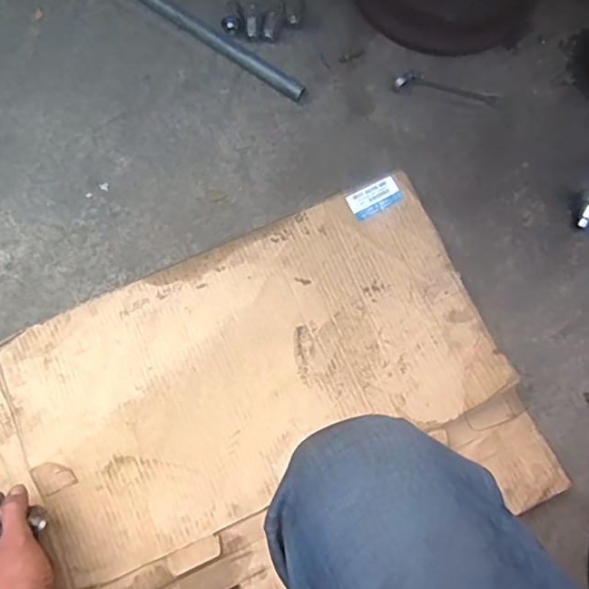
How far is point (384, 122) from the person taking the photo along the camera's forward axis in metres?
0.732

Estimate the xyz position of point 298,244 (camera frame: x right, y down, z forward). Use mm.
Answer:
(4, -63, 674)

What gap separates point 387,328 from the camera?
66.8cm

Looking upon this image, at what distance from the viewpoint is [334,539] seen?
1.064ft

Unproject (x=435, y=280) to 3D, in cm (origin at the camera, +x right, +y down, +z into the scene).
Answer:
(17.1, -1.8, 67.4)

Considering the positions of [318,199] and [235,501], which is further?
[318,199]

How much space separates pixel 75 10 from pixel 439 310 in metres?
0.631

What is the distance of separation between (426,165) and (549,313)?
0.797 ft

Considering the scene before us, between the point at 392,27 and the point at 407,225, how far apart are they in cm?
30.0

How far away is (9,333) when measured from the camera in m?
0.659

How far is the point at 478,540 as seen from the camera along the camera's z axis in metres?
0.325

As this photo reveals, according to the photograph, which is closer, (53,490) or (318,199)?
(53,490)

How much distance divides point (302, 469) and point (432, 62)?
61.3 cm

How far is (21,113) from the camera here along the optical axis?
70.3cm

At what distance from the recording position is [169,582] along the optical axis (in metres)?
0.623

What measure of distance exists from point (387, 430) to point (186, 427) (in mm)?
340

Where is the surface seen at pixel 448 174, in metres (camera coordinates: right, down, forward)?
(0.203, -0.159, 0.724)

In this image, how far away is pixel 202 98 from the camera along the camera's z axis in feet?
2.358

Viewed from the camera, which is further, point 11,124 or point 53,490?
point 11,124

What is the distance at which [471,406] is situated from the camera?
24.68 inches

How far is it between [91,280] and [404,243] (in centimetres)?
39.0
